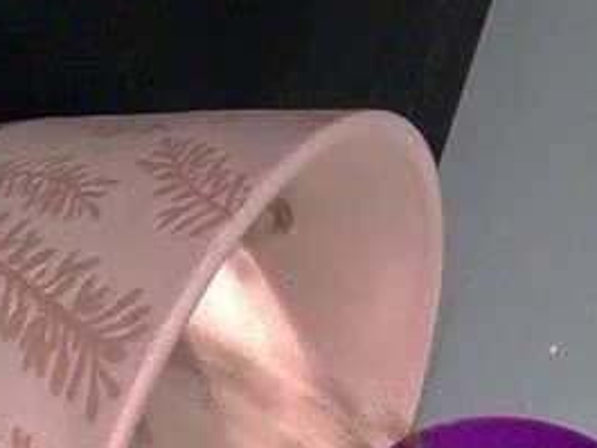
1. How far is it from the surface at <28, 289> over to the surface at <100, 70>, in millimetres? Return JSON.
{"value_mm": 92}
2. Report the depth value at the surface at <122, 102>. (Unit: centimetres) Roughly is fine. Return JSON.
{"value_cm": 22}
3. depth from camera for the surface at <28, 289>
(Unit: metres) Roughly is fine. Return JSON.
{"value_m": 0.13}
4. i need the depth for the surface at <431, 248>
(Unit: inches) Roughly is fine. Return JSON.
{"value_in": 8}
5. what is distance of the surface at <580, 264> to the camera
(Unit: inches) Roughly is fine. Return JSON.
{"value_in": 27}
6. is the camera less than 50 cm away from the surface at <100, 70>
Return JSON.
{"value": true}
